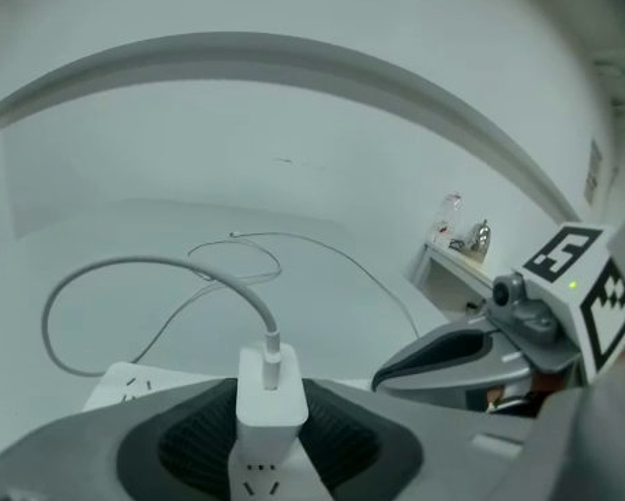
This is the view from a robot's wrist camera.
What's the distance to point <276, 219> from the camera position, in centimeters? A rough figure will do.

79

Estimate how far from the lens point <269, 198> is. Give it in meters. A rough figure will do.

0.98

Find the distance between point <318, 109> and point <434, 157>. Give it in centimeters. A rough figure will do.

64

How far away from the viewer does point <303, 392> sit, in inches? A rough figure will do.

3

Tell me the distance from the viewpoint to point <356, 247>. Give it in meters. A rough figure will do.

0.65

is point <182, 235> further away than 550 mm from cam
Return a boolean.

False

